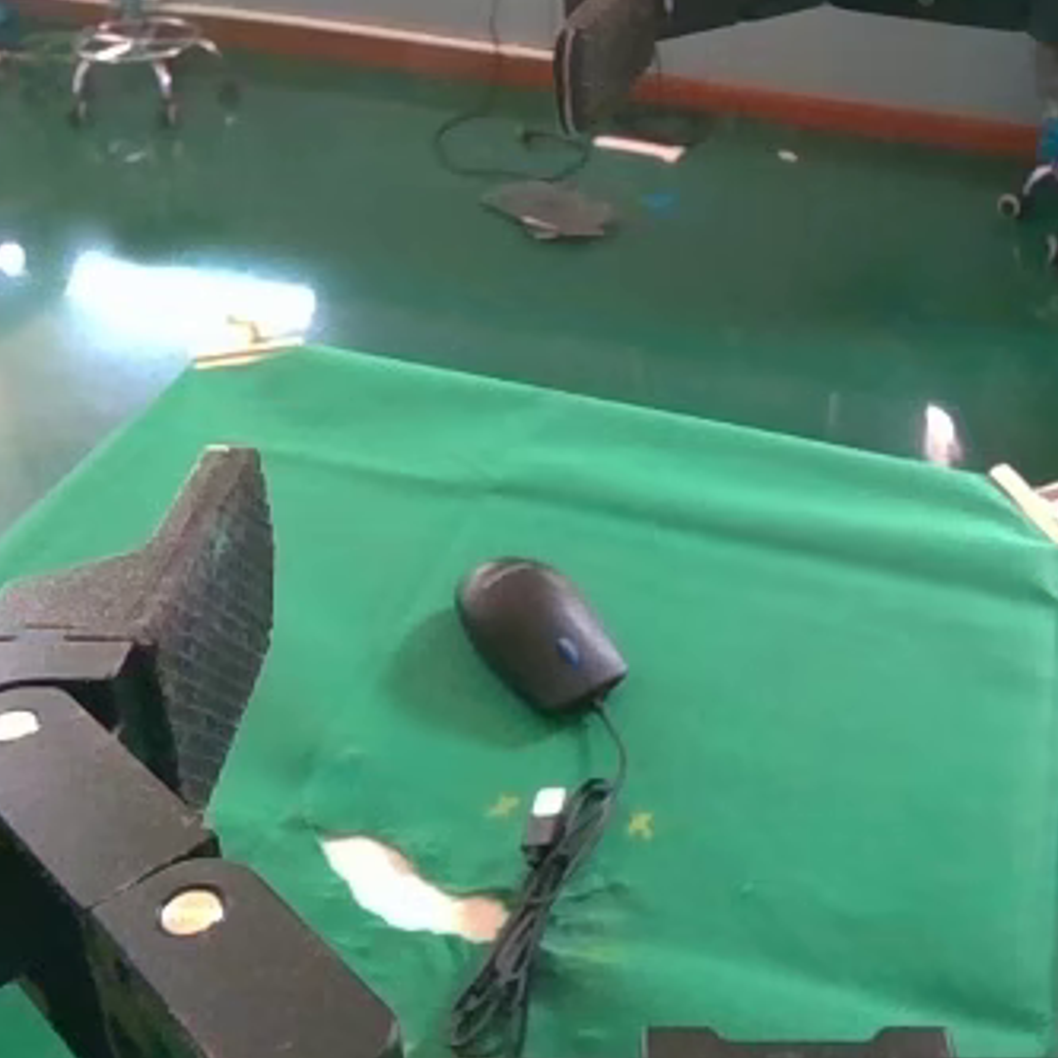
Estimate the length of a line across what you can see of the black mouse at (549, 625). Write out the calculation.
Actual span: about 5.7 cm
Edges: (491, 667), (584, 601)
Apparent span = sqrt((584 - 491)^2 + (667 - 601)^2) = 114 px
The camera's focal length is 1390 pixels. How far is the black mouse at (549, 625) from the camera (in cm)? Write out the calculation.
Distance = focal length * actual span / apparent span = 1390 * 5.7 / 114 = 69.5 cm
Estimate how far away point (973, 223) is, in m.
2.687
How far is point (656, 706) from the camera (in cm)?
67.8
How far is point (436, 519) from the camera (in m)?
0.796
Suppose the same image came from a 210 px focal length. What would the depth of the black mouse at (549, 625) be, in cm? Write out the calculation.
Distance = focal length * actual span / apparent span = 210 * 5.7 / 114 = 10.5 cm
